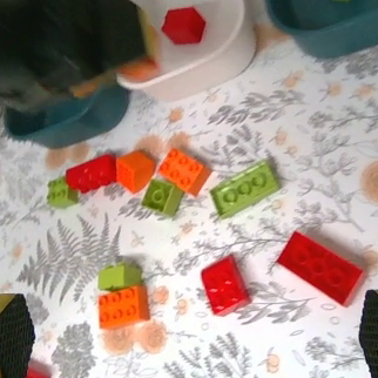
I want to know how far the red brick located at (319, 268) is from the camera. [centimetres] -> roughly 36.6 cm
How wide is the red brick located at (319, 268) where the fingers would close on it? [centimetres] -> roughly 3.2 cm
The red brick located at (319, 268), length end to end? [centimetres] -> roughly 6.4 cm
